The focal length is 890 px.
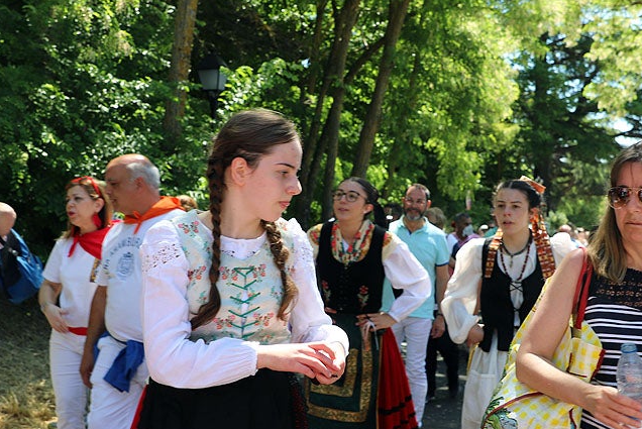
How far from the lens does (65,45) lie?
11.4 meters

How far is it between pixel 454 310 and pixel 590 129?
133ft

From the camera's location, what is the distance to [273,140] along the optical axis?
8.97 feet

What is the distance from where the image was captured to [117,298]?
15.5 feet

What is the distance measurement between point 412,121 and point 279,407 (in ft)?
62.6

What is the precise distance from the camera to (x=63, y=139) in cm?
1094

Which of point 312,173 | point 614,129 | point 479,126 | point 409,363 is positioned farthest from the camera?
point 614,129

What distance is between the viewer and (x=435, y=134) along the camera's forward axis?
2313cm

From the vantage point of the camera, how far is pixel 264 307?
2756 mm

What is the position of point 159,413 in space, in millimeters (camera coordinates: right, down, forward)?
(-479, 592, 2663)

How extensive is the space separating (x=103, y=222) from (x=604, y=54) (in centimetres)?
2280

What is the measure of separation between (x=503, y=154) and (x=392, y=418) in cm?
3701

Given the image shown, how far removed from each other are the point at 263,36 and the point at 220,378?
16615 millimetres

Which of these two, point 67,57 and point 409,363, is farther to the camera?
point 67,57

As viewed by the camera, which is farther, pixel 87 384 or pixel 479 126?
pixel 479 126

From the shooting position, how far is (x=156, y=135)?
1150cm

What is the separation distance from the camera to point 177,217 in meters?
2.73

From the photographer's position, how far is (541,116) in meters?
41.8

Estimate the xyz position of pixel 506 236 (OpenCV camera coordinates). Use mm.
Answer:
(1166, 140, 5581)

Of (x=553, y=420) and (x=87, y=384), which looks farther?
(x=87, y=384)

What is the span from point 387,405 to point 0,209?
9.46 ft

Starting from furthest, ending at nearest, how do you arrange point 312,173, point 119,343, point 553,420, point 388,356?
point 312,173
point 388,356
point 119,343
point 553,420

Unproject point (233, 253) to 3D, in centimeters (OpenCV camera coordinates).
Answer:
(-27, 12, 274)
